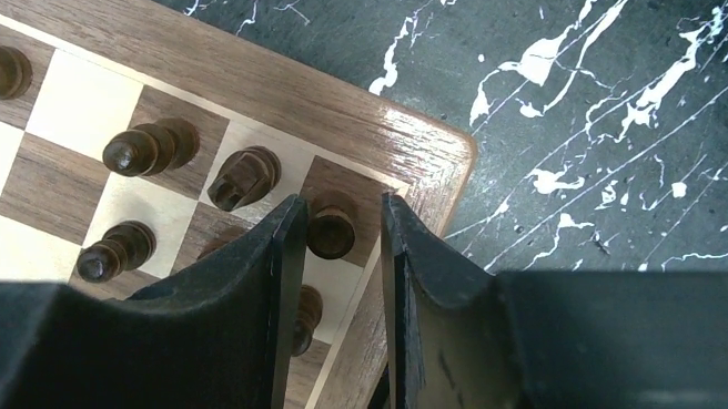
> my fingertips and the board at (x=10, y=197): how far apart? Measure in inches. Round it.
4 inches
> Which direction and how far sideways to align the fingertips with the pawn at (x=124, y=248)? Measure in inches. Round it.
3 inches left
